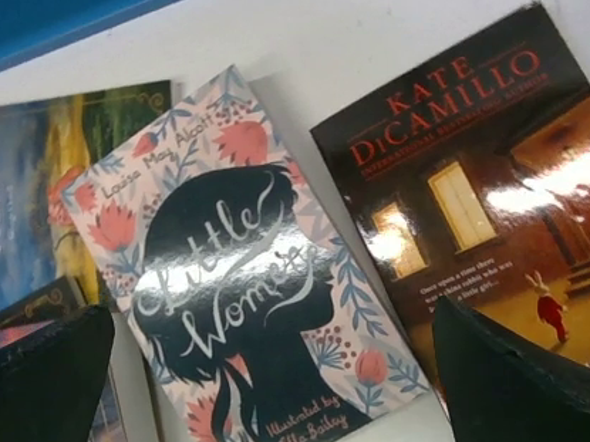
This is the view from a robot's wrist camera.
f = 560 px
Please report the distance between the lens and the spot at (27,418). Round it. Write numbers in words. Ten centimetres
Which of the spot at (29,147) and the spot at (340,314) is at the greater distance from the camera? The spot at (29,147)
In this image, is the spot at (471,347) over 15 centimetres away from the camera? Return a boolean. False
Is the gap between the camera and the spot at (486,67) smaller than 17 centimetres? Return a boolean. False
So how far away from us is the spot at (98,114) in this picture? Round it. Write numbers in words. Thirty-five centimetres
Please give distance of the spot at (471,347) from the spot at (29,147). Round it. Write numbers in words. Thirty-four centimetres
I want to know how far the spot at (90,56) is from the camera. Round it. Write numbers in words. Thirty-seven centimetres
